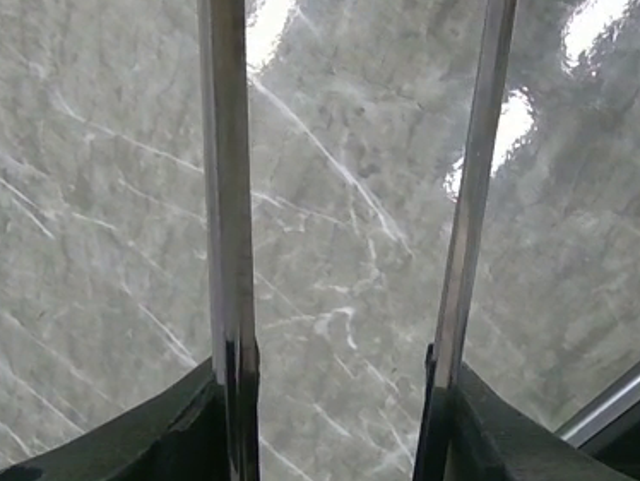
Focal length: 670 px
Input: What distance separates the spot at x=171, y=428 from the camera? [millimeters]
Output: Its depth is about 94 millimeters.
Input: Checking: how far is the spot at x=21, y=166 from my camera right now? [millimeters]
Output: That's 300 millimeters.
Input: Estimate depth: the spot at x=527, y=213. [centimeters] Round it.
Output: It's 26 centimeters away.
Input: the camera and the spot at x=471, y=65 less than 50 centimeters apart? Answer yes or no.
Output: Yes.
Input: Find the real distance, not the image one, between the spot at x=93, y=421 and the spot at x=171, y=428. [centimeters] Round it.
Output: I'd say 32 centimeters.
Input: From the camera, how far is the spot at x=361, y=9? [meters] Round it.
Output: About 0.23 meters from the camera.
